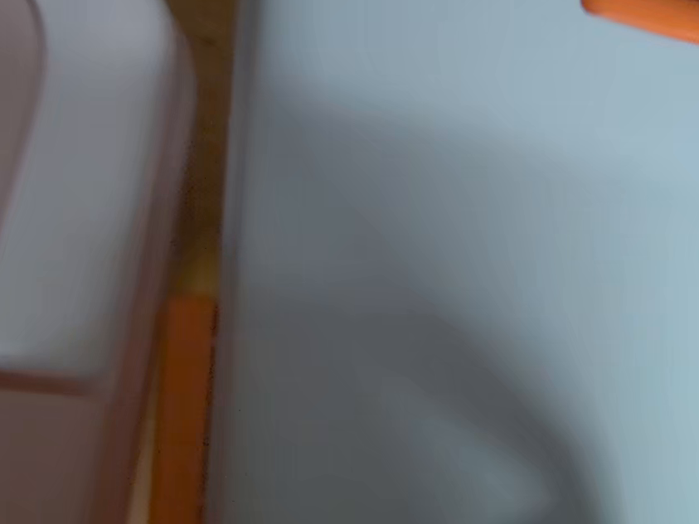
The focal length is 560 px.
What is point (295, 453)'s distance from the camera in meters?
0.09

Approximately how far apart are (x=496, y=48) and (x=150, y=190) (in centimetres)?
7.3

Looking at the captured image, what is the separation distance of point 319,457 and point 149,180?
52mm

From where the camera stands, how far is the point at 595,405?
4.15 inches

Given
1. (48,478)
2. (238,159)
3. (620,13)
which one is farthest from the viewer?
(620,13)

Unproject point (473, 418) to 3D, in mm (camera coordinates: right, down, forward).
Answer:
(23, 27, 99)

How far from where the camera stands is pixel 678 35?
0.13m

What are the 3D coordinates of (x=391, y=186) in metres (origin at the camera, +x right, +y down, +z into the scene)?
(0.009, -0.013, 0.105)

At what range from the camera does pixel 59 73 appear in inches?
3.80

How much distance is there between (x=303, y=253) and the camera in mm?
99

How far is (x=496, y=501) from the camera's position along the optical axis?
9.7 cm

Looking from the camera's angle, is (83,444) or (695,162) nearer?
(83,444)

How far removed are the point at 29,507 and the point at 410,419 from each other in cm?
5.9

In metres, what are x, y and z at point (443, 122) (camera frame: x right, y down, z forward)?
(0.019, -0.025, 0.110)

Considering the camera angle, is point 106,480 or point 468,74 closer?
point 106,480

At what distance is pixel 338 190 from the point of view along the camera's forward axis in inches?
4.05

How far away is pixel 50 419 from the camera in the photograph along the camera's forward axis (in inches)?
3.39

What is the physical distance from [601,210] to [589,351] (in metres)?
0.03

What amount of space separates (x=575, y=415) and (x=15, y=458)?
9.5 cm

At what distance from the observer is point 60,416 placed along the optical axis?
0.284 ft

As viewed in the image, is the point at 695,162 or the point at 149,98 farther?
the point at 695,162

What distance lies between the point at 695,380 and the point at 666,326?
0.043 feet

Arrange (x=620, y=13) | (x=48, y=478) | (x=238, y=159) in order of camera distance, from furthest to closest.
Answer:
(x=620, y=13) > (x=238, y=159) > (x=48, y=478)
